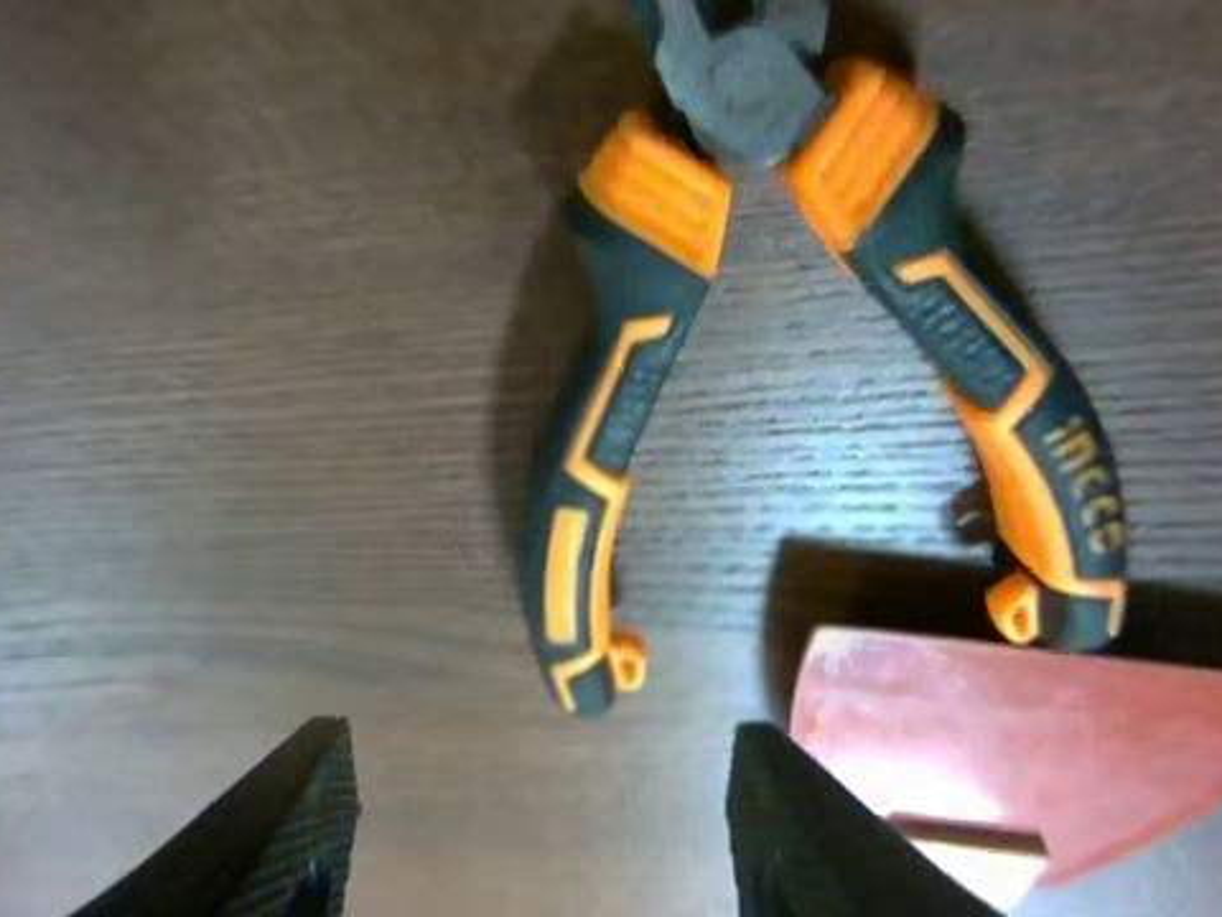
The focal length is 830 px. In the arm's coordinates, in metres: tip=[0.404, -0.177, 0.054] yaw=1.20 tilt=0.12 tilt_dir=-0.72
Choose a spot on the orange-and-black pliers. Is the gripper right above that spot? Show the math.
Orange-and-black pliers: at (859, 138)
Going straight down, the gripper lands at: (544, 541)
Offset right in the image ≈ 0.036 m
Offset up in the image ≈ 0.061 m
Image right, in the arm's axes = (cos(yaw), sin(yaw)) = (cos(1.20), sin(1.20)) = (0.362, 0.932)
Image up, in the arm's axes = (-sin(yaw), cos(yaw)) = (-0.932, 0.362)
Move = offset right · image right + offset up · image up = 0.036 · (0.362, 0.932) + 0.061 · (-0.932, 0.362) = (-0.044, 0.056) m
New position = tip + move = (0.404, -0.177) + (-0.044, 0.056) = (0.360, -0.121) m
Distance to move = √((-0.044)² + 0.056²) = 0.071 m
Lined up (within 0.02 m)? 0.071 ≥ 0.02, so no
